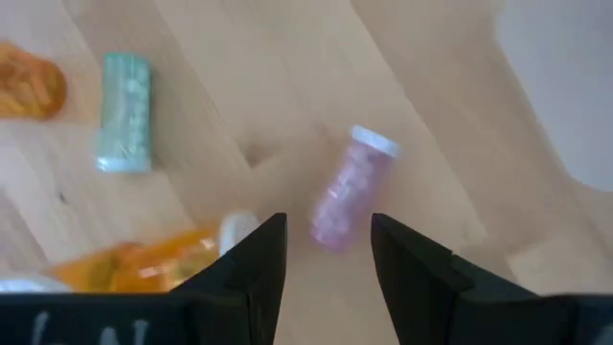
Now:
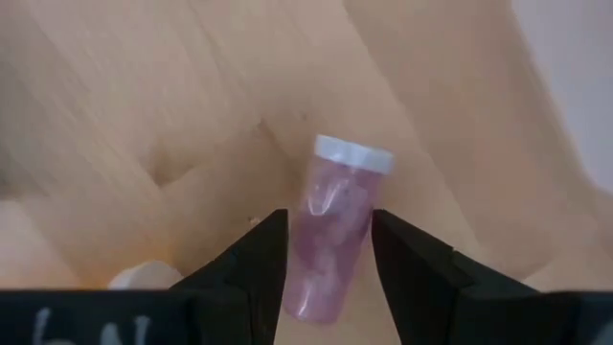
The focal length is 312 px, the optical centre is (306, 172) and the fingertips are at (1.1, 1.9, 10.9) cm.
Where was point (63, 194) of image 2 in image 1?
[192, 169]
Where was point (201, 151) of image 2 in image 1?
[279, 143]
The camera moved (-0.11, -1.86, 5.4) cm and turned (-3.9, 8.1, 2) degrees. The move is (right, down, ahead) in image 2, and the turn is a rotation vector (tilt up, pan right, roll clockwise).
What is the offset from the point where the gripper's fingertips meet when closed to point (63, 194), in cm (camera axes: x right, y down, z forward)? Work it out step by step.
Match in image 1: (192, 169)
Lens distortion: small
Corrected for the turn = (192, 169) rotated by (3.9, -8.1, -2) degrees = (138, 152)
Shift in x = 138 − 63 = 75 px
Pixels from centre = 138 − 306 = -168 px
Depth = (focal length × move right − pixels from centre × move ahead) / shift = (312 × (-0.11) − (-168) × 5.4) / 75 = (-34.32 − (-907.2)) / 75 = 872.88 / 75 = 11.6 cm
Right of the camera ≈ -9.2 cm
Down from the camera ≈ 0.8 cm
From the fingertips = (right, down, depth) − fingertips = (-9.2, 0.8, 11.6) − (1.1, 1.9, 10.9) = (-10.3, -1.1, 0.7) cm
Between the fingers? no
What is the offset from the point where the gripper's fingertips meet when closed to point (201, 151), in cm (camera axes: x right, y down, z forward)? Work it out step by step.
Match in image 1: (279, 143)
Lens distortion: small
Corrected for the turn = (279, 143) rotated by (3.9, -8.1, -2) degrees = (232, 122)
Shift in x = 232 − 201 = 31 px
Pixels from centre = 232 − 306 = -74 px
Depth = (focal length × move right − pixels from centre × move ahead) / shift = (312 × (-0.11) − (-74) × 5.4) / 31 = (-34.32 − (-399.6)) / 31 = 365.28 / 31 = 11.8 cm
Right of the camera = (x − centre x) × depth / focal length = (201 − 306) × 11.8 / 312 = -4.0 cm
Down from the camera = (y − centre y) × depth / focal length = (151 − 172) × 11.8 / 312 = -0.8 cm
From the fingertips = (right, down, depth) − fingertips = (-4.0, -0.8, 11.8) − (1.1, 1.9, 10.9) = (-5.1, -2.7, 0.9) cm
Between the fingers? no
